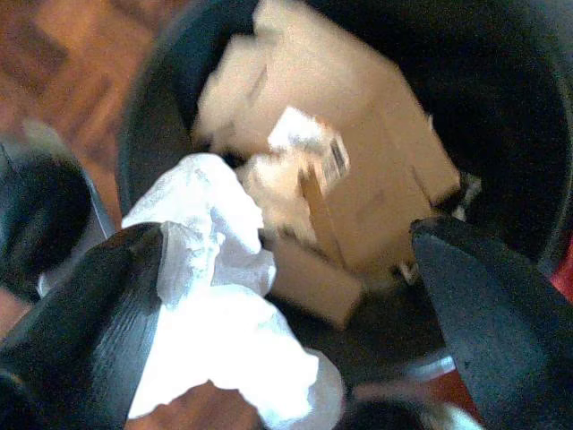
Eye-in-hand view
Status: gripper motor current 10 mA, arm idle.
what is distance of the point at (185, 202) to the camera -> About 116 mm.
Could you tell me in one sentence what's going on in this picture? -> Dark gripper fingers and a crumpled white tissue-like item are seen over a round black bin holding brown cardboard, with a wooden floor beside it.
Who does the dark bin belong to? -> I can't tell who owns the bin from this photo.
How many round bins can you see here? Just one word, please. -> One
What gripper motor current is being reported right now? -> The gripper motor current is reported as 10 mA.
